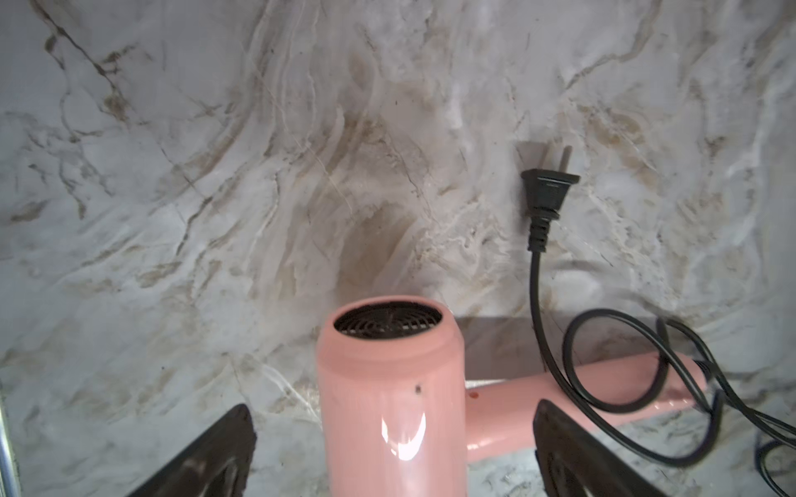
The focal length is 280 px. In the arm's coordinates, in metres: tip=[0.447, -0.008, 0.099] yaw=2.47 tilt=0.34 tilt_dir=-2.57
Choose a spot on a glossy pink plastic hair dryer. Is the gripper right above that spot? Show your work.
Glossy pink plastic hair dryer: pixel (387, 365)
Spot straight below the gripper: (389, 389)
Gap right in the picture ~ 0.000 m
Gap up in the picture ~ 0.008 m
Picture right, in the arm's axes = (cos(yaw), sin(yaw)) = (cos(2.47), sin(2.47)) = (-0.783, 0.622)
Picture up, in the arm's axes = (-sin(yaw), cos(yaw)) = (-0.622, -0.783)
Move = gap right * picture right + gap up * picture up = 0.000 * (-0.783, 0.622) + 0.008 * (-0.622, -0.783) = (-0.005, -0.006) m
Target = tip + move = (0.447, -0.008) + (-0.005, -0.006) = (0.442, -0.014) m
Distance to move = sqrt((-0.005)**2 + (-0.006)**2) = 0.008 m
Lined up (within 0.02 m)? 0.008 < 0.02, so yes
